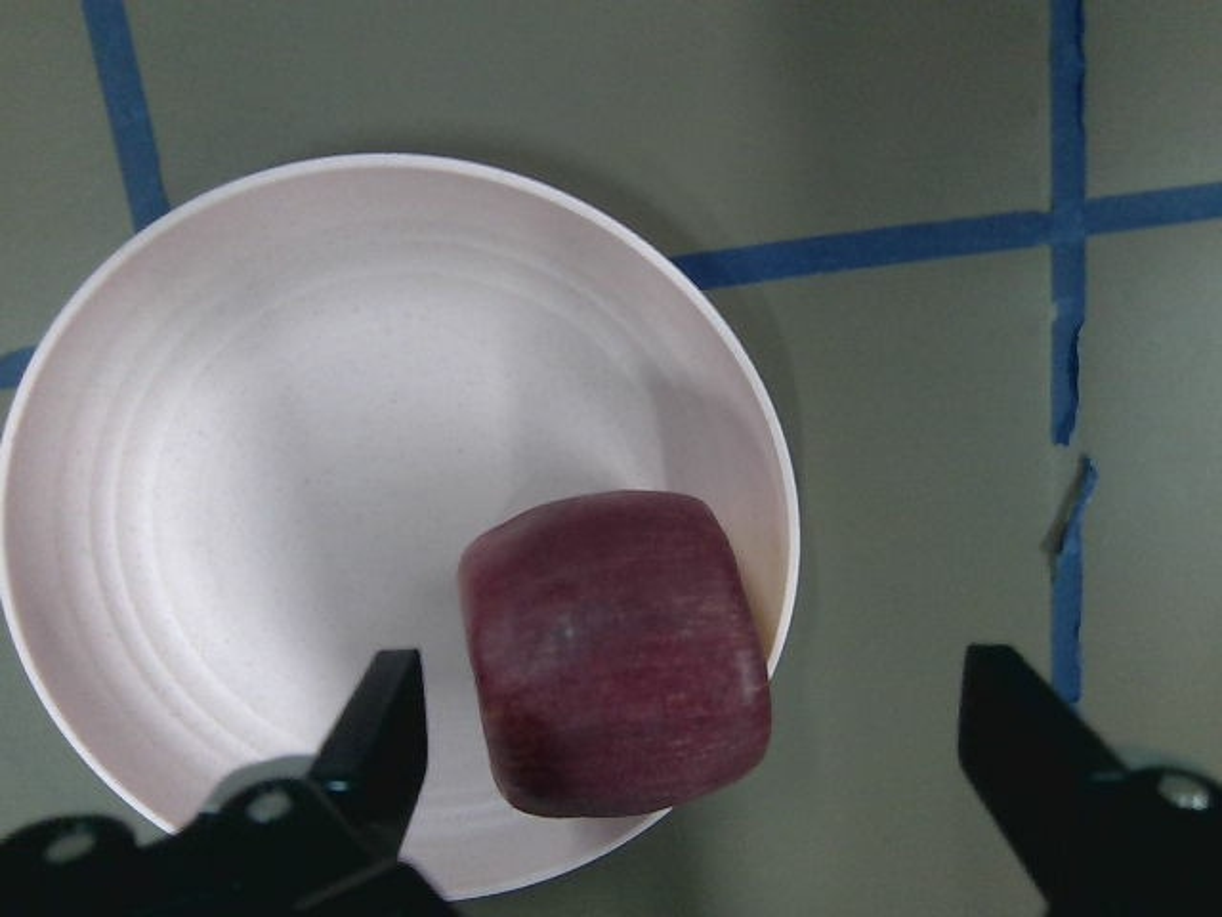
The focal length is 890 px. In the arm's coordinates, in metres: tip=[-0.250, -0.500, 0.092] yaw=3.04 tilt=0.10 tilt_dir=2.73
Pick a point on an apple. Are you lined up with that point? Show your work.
Apple: at (615, 648)
Spot straight below the gripper: (674, 617)
Error right in the image ~ -0.013 m
Error up in the image ~ -0.005 m
Image right, in the arm's axes = (cos(yaw), sin(yaw)) = (cos(3.04), sin(3.04)) = (-0.995, 0.101)
Image up, in the arm's axes = (-sin(yaw), cos(yaw)) = (-0.101, -0.995)
Move = error right * image right + error up * image up = -0.013 * (-0.995, 0.101) + (-0.005) * (-0.101, -0.995) = (0.013, 0.004) m
Goal = tip + move = (-0.250, -0.500) + (0.013, 0.004) = (-0.237, -0.496) m
Length of the move = sqrt(0.013**2 + 0.004**2) = 0.014 m
Lined up (within 0.02 m)? 0.014 < 0.02, so yes
